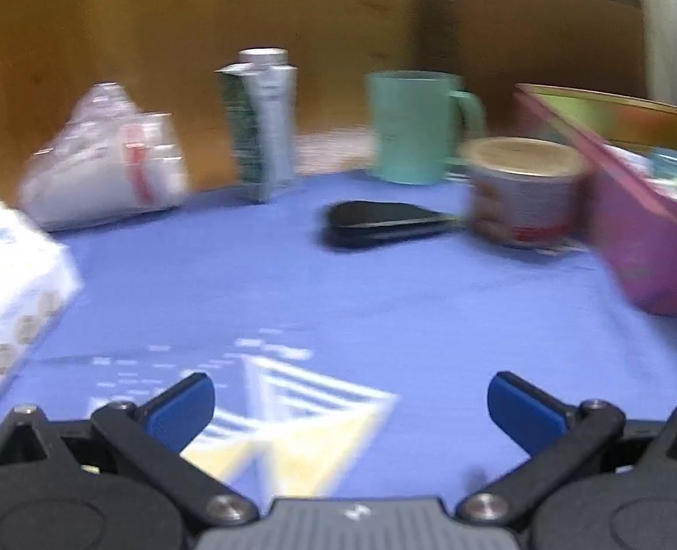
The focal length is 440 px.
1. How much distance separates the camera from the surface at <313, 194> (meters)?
0.371 meters.
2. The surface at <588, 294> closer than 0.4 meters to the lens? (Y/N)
Y.
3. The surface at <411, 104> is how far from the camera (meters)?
0.353 meters.
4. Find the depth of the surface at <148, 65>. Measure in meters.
0.381 meters.
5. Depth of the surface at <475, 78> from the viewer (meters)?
0.425 meters.
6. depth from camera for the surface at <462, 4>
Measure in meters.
0.382 meters.
